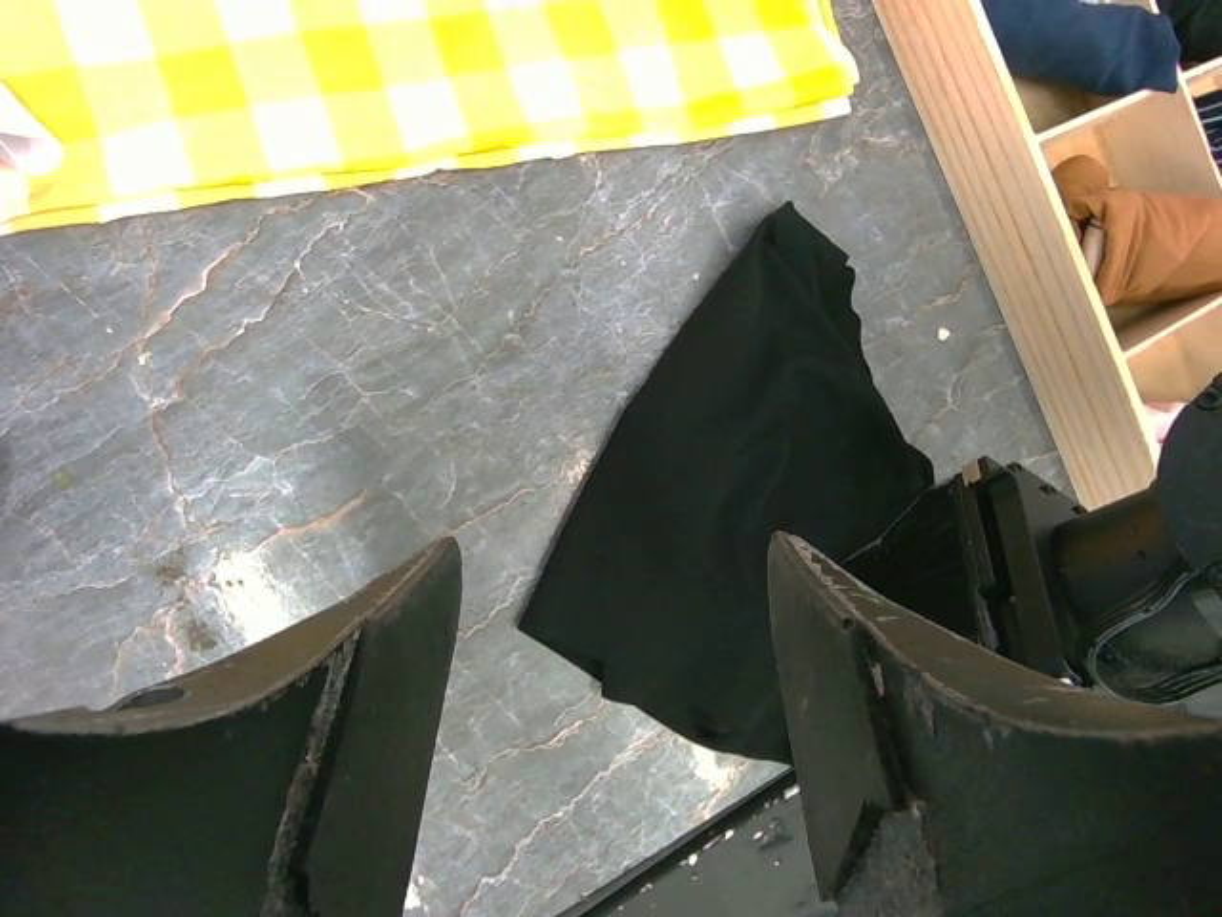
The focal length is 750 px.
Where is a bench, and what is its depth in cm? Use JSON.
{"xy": [289, 383], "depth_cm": 27.7}
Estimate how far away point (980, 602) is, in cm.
24.5
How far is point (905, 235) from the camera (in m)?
0.370
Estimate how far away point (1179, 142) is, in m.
0.372
